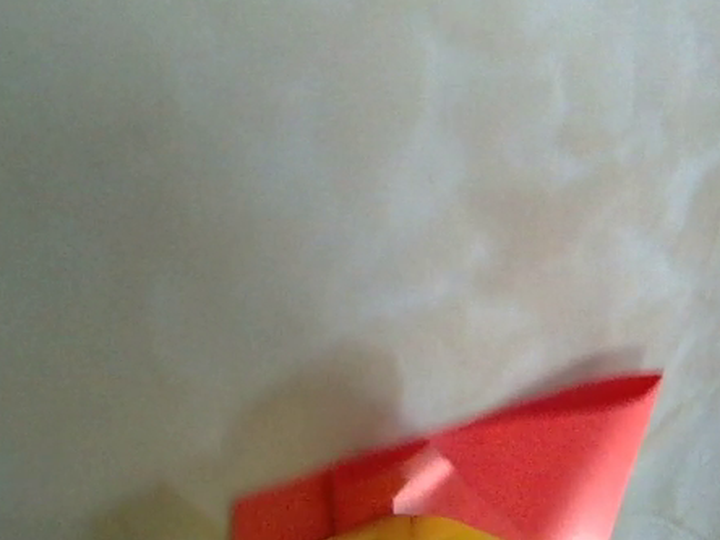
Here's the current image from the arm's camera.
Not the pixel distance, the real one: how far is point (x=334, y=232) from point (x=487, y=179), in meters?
Around 0.025 meters
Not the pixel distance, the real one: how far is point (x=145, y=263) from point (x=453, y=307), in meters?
Around 0.043 meters
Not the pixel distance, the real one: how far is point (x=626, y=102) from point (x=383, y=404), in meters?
Around 0.062 meters
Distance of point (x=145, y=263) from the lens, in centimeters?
Around 5.7 centimeters
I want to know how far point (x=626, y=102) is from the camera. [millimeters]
Around 100 millimeters
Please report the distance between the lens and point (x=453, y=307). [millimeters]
Around 85 millimeters
